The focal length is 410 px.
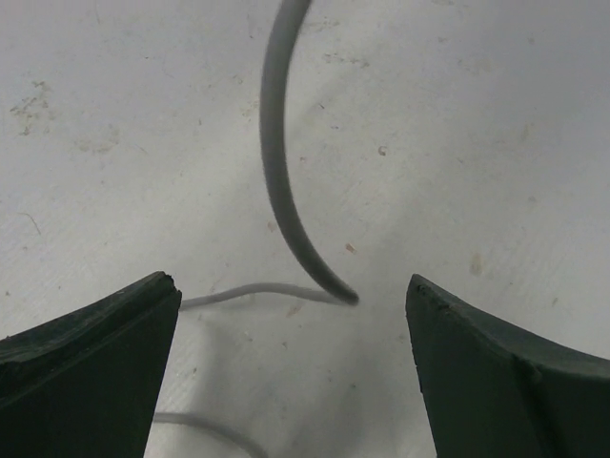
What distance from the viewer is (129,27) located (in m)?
0.265

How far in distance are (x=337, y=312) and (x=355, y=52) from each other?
0.166m

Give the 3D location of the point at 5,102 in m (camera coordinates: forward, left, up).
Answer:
(0.240, 0.177, 0.075)

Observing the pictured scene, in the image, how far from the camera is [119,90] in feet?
0.809

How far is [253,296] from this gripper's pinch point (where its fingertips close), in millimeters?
61

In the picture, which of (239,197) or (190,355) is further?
(239,197)

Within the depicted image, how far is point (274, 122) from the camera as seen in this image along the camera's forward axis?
9.55 inches

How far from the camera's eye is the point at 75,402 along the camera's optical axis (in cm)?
8.3

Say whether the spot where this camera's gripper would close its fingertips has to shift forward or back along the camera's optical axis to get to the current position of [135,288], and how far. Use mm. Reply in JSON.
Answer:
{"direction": "back", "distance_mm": 28}

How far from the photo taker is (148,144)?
0.768 feet

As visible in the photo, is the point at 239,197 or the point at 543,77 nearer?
the point at 239,197

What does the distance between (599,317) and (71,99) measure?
1.035 ft

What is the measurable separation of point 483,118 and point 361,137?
0.077 metres

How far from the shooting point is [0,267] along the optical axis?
205 mm

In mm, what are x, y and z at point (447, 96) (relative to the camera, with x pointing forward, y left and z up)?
(254, -88, 81)

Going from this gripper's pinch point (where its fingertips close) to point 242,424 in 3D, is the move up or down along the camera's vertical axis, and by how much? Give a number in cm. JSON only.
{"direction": "down", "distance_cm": 6.9}

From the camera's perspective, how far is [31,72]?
0.249 meters

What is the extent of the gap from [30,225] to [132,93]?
0.312ft

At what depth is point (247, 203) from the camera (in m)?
0.223

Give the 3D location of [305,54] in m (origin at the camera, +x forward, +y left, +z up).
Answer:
(0.262, 0.000, 0.110)

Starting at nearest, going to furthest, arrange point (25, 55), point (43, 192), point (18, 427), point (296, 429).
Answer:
point (18, 427) → point (296, 429) → point (43, 192) → point (25, 55)

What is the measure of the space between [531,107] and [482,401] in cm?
23.0

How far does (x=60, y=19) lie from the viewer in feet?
0.867

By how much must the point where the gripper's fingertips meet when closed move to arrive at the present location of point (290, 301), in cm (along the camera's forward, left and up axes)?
(5.6, 0.1, -1.8)

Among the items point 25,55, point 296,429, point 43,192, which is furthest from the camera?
point 25,55

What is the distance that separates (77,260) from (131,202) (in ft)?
0.129
